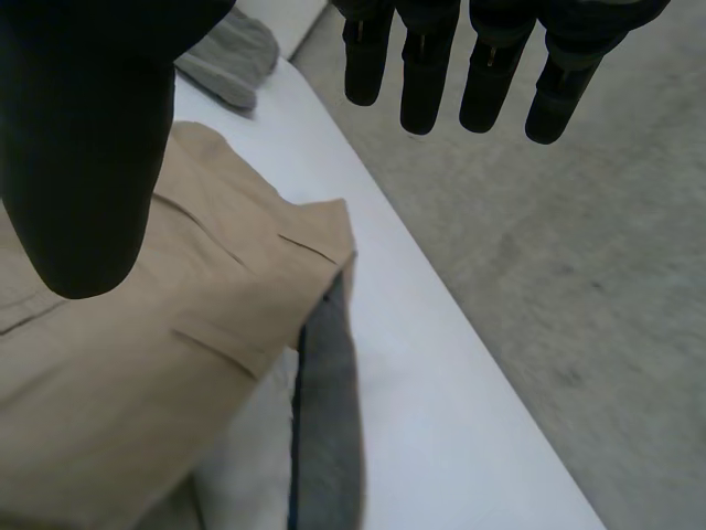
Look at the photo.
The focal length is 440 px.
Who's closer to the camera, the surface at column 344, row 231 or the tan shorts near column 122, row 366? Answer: tan shorts near column 122, row 366
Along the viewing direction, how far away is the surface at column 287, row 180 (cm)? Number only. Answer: 53.1
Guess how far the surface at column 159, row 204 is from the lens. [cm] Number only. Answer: 33.0
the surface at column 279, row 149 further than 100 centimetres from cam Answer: no
